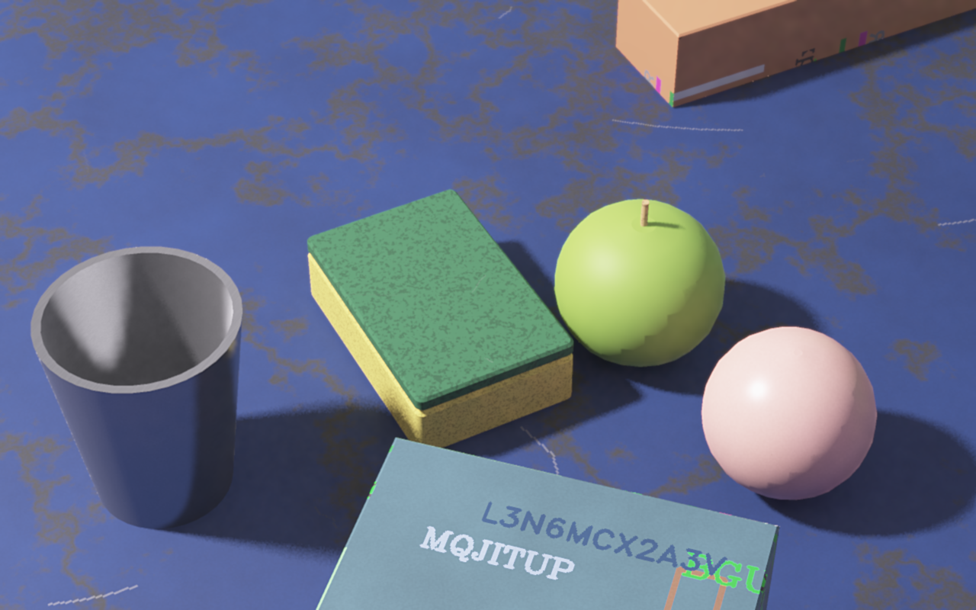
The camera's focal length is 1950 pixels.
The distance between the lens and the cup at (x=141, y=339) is 650 millimetres.
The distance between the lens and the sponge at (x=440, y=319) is 674 millimetres.
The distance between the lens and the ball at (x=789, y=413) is 614 millimetres.
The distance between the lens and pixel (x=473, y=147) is 787 millimetres.
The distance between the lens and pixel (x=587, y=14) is 853 millimetres.
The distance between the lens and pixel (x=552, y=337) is 668 millimetres.
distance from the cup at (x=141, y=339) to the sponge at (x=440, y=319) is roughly 102 millimetres
